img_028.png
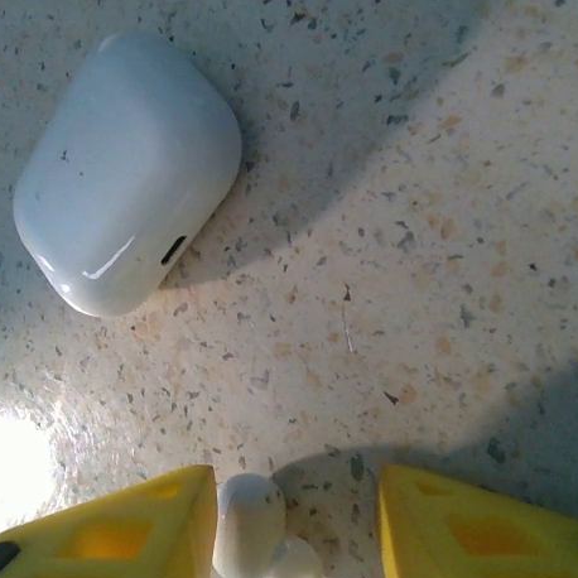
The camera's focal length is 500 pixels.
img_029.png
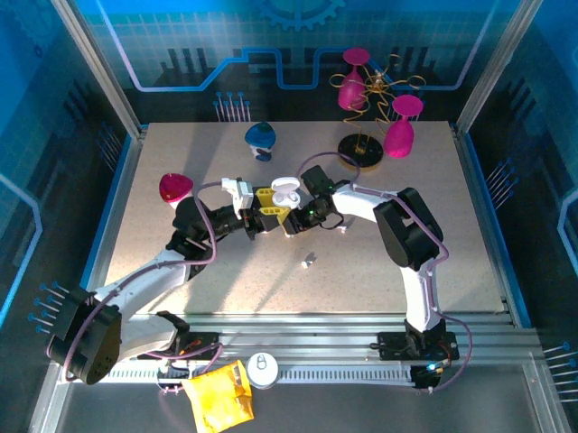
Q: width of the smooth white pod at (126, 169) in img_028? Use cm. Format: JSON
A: {"value_cm": 5.7}
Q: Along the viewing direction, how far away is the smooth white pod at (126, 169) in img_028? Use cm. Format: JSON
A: {"value_cm": 9.6}
